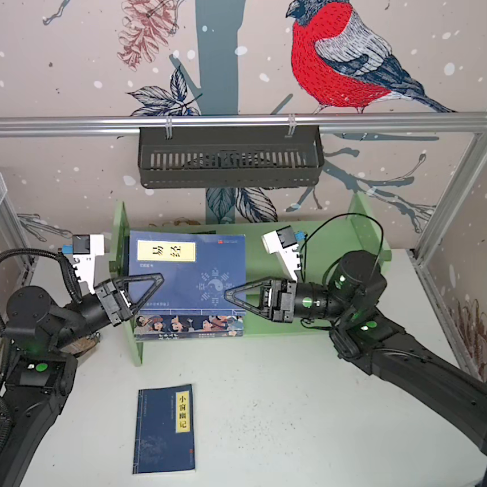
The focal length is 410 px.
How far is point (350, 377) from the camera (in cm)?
97.3
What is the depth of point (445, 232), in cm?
116.7
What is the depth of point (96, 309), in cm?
60.7
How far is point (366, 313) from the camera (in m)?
0.619
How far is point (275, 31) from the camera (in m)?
0.838
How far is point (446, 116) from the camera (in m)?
0.941
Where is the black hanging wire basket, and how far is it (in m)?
(171, 157), 0.953 m
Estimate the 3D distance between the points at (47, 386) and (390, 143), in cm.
93.6
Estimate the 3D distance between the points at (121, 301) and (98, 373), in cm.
43.3
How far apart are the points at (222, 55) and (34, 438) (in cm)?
80.0
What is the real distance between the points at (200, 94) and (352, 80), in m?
0.332
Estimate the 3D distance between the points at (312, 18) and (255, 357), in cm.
72.4
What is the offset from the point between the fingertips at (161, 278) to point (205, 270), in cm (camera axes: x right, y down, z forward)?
7.0, -1.4, 0.2
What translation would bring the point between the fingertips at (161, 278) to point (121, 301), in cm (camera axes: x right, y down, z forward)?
-5.5, 3.6, -4.0
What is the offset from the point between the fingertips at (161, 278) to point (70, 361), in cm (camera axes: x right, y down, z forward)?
-12.1, 12.0, -6.7
